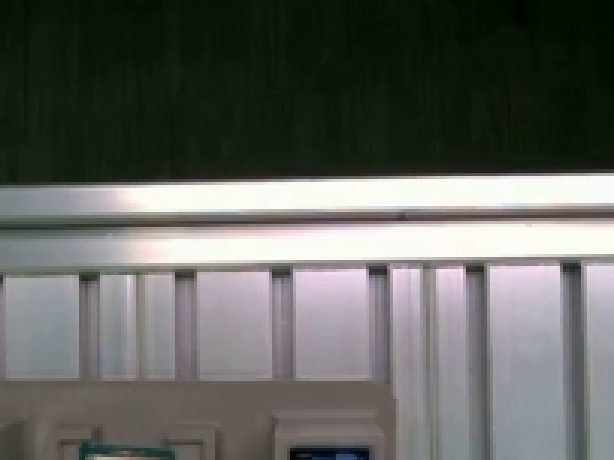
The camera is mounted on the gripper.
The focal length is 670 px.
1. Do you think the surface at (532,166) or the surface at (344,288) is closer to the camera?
the surface at (344,288)
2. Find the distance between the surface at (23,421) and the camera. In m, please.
approximately 0.255m
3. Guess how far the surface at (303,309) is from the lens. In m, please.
approximately 0.271m
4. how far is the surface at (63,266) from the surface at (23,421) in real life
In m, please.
approximately 0.064m
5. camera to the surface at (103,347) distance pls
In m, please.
approximately 0.268m
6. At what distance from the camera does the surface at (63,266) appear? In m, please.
approximately 0.273m
